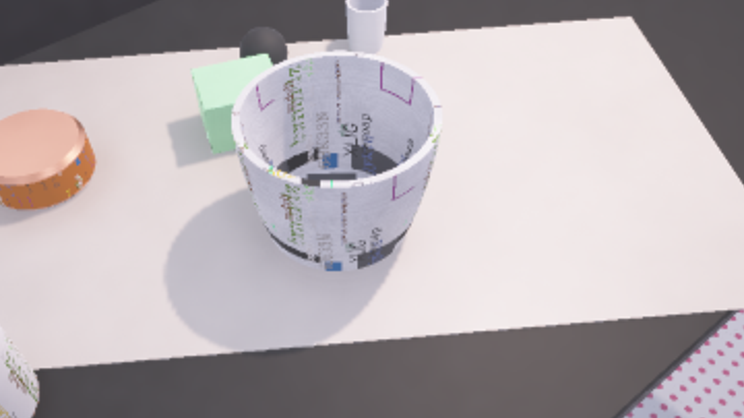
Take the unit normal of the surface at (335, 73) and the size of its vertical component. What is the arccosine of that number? 87 deg
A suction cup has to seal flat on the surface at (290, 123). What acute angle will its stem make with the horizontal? 8 deg
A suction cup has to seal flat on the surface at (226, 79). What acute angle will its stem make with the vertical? 0 deg
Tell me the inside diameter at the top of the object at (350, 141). 123 millimetres
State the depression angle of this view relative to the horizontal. 47 deg
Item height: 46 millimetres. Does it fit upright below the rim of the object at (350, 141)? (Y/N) Y
